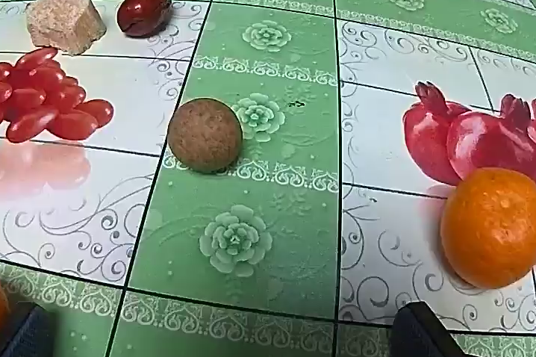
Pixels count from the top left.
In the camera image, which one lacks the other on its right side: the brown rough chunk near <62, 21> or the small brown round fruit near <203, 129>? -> the small brown round fruit
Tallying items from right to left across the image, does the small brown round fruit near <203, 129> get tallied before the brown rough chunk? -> yes
